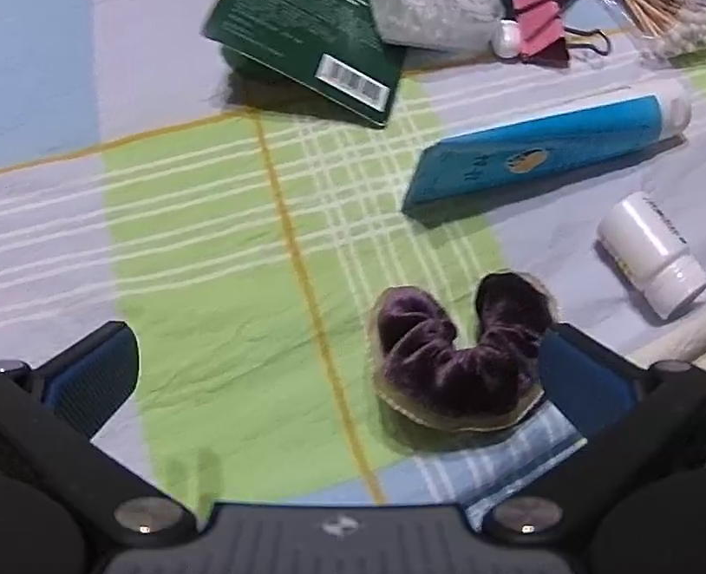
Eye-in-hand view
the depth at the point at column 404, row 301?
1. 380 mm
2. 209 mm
2
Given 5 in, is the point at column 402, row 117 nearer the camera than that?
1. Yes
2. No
2
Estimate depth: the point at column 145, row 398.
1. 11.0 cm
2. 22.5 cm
2
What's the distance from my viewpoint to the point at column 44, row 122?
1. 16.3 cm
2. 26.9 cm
2
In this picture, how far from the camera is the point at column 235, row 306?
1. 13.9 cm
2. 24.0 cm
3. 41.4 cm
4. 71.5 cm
2
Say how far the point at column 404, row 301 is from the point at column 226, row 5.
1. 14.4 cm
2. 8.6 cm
1
